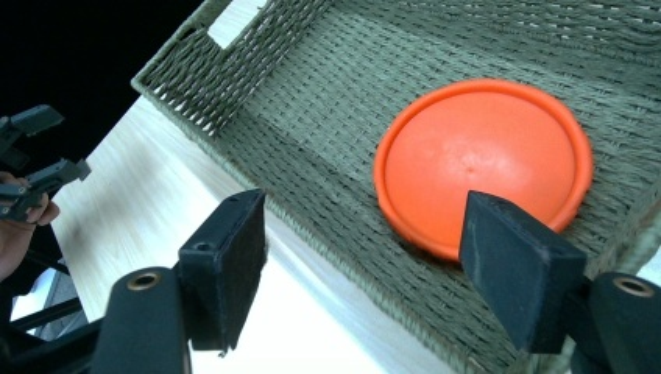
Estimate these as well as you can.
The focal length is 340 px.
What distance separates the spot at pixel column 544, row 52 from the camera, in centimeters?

28.5 cm

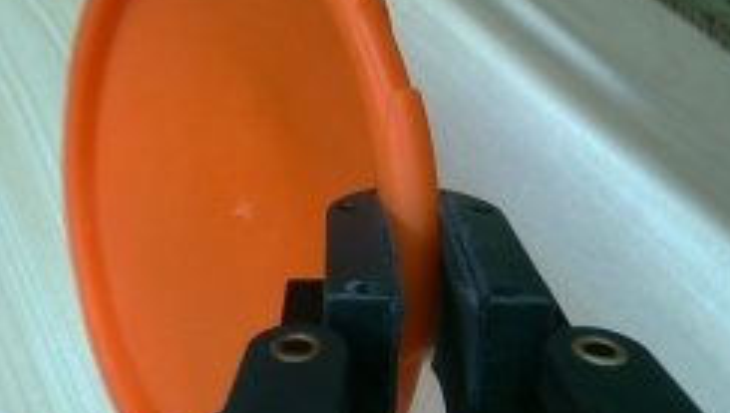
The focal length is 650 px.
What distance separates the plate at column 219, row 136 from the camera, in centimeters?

17.5 cm

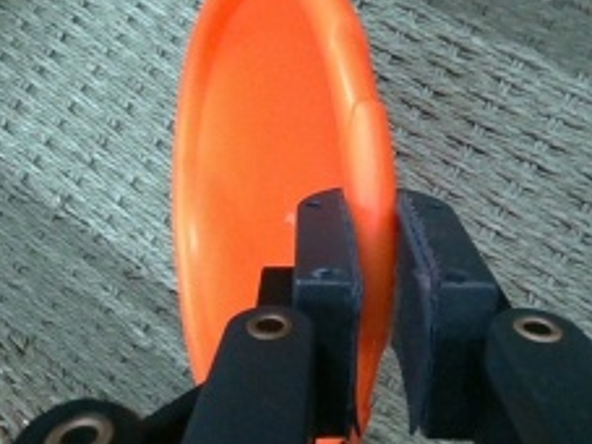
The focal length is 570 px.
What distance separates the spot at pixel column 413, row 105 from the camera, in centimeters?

23.9 cm

